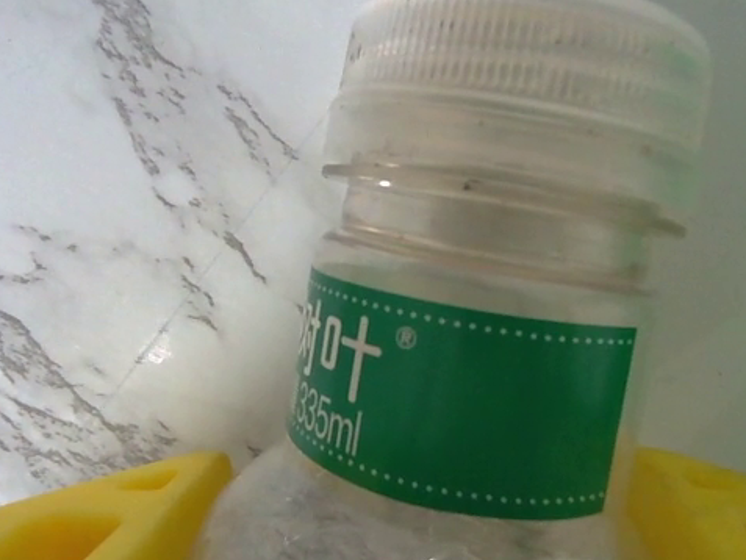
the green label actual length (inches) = 1.4
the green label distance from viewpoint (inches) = 2.4
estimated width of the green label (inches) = 0.8
